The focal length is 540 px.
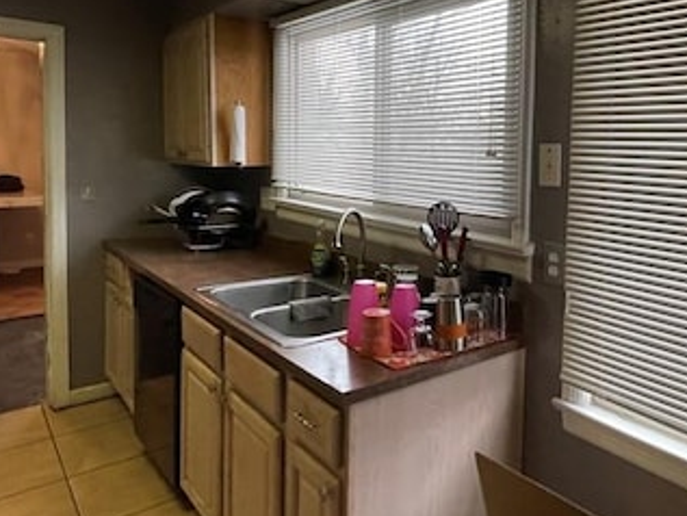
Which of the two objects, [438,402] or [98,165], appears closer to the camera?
[438,402]

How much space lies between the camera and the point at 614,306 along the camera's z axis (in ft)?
4.41

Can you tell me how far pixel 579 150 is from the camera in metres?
1.38

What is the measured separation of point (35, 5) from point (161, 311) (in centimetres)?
192

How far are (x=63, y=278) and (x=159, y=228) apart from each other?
541 mm

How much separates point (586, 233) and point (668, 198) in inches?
10.4

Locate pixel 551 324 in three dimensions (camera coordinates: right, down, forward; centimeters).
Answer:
(63, 20, 155)

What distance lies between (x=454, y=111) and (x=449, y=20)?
12.8 inches

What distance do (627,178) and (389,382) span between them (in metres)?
0.80

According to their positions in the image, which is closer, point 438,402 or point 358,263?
point 438,402

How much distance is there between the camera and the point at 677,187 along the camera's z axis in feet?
3.77

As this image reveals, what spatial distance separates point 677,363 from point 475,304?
59 cm

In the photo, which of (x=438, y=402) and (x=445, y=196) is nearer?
(x=438, y=402)

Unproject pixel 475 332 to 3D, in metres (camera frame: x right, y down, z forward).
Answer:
(0.41, 0.22, 1.63)

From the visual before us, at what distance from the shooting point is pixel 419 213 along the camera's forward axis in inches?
80.5

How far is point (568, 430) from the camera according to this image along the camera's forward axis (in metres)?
1.52

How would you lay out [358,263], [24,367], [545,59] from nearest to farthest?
[545,59]
[358,263]
[24,367]

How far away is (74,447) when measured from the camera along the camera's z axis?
3154 millimetres

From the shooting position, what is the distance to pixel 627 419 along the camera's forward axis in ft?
4.49

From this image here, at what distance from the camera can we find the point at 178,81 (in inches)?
128

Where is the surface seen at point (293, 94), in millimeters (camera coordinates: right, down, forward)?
(-228, -862, 2855)

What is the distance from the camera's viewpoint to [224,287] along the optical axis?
2361 mm

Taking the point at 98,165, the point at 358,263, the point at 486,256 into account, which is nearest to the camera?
the point at 486,256
